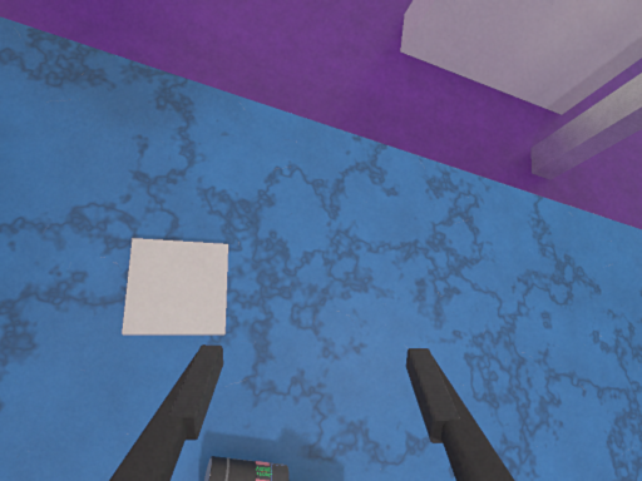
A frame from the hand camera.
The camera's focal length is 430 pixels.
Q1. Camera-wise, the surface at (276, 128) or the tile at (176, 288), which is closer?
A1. The tile at (176, 288).

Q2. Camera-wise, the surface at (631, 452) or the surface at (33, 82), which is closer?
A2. The surface at (33, 82).

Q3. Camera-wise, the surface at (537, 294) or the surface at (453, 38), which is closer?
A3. The surface at (537, 294).

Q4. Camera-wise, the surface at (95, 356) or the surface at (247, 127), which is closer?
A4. The surface at (95, 356).

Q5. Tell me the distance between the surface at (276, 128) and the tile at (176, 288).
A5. Approximately 20.3 centimetres.

